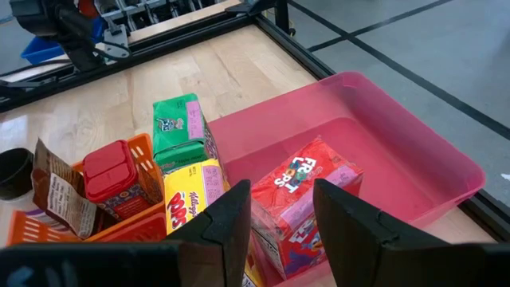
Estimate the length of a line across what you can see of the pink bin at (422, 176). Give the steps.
Real size: about 23.2 cm
Edge pixels: (233, 113), (483, 172)
Size in pixels = sqrt((483 - 233)^2 + (172 - 113)^2) = 257 px
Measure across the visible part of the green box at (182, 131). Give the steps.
Real size: about 4.3 cm
Edge pixels: (153, 140), (206, 124)
Size in pixels = sqrt((206 - 153)^2 + (140 - 124)^2) = 55 px
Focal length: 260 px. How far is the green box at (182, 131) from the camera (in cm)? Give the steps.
Depth = focal length * real size / size in pixels = 260 * 4.3 / 55 = 20.3 cm
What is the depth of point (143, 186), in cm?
24.9
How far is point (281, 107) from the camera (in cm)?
31.1
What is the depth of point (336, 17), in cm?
222.5
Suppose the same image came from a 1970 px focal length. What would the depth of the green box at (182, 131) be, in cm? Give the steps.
Depth = focal length * real size / size in pixels = 1970 * 4.3 / 55 = 154.0 cm
